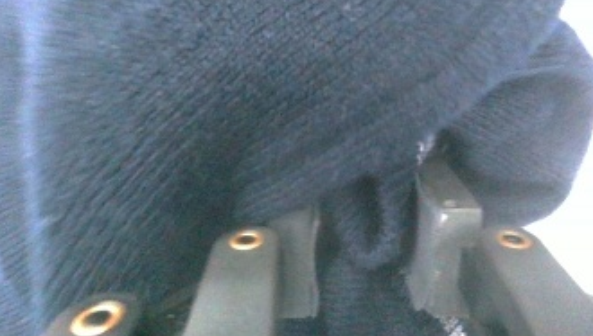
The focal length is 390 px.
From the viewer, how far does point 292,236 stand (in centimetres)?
8.1

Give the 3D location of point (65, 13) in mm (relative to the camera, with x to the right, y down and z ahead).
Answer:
(-49, -33, 84)

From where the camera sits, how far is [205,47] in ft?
0.25

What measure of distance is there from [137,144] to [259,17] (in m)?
0.04

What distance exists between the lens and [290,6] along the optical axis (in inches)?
2.96

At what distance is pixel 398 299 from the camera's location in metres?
0.09

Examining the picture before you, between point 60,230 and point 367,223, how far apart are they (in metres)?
0.07

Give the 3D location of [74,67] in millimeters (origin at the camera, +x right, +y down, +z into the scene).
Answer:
(-47, -21, 84)

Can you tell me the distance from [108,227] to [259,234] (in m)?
0.03

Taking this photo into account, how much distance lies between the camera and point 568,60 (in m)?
0.09

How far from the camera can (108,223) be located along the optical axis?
0.09 m

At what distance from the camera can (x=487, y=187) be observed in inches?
3.62

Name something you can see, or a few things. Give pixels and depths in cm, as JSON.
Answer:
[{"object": "knitted garment", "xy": [281, 81], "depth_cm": 7.9}]

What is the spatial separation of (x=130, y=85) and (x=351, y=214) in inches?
2.14

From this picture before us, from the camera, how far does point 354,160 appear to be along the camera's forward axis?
0.08m
